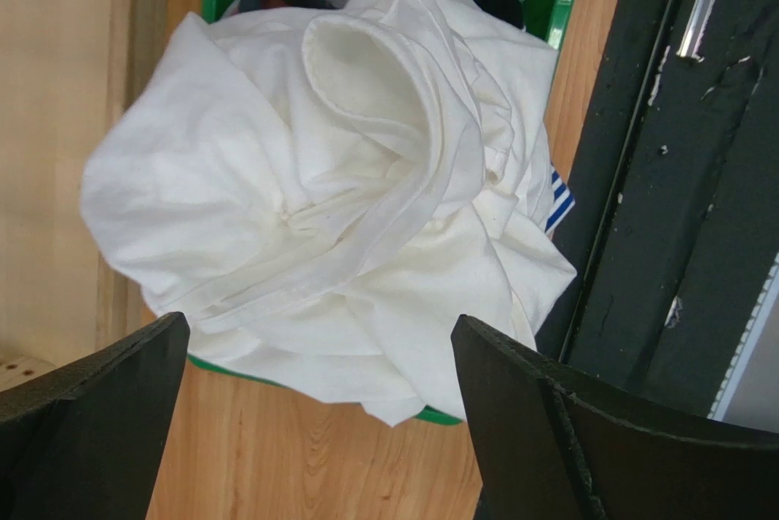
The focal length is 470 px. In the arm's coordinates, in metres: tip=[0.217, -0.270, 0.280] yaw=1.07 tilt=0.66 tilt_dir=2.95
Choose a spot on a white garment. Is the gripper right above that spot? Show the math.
White garment: pixel (318, 192)
Where the gripper would land: (359, 269)
Error right in the picture ≈ -0.020 m
Error up in the picture ≈ 0.035 m
Picture right, in the arm's axes = (cos(yaw), sin(yaw)) = (cos(1.07), sin(1.07)) = (0.480, 0.877)
Picture up, in the arm's axes = (-sin(yaw), cos(yaw)) = (-0.877, 0.480)
Move = error right * picture right + error up * picture up = -0.020 * (0.480, 0.877) + 0.035 * (-0.877, 0.480) = (-0.040, -0.001) m
Goal = tip + move = (0.217, -0.270) + (-0.040, -0.001) = (0.177, -0.271) m
Length of the move = sqrt((-0.040)^2 + (-0.001)^2) = 0.040 m
Lined up (within 0.02 m)? 0.040 >= 0.02, so no
